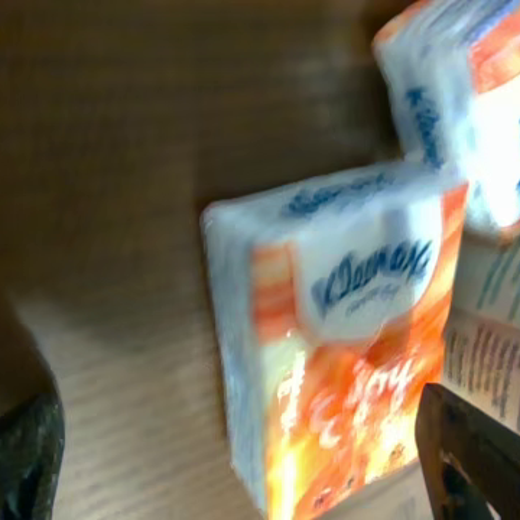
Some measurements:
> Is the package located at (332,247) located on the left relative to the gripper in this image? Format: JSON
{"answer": false}
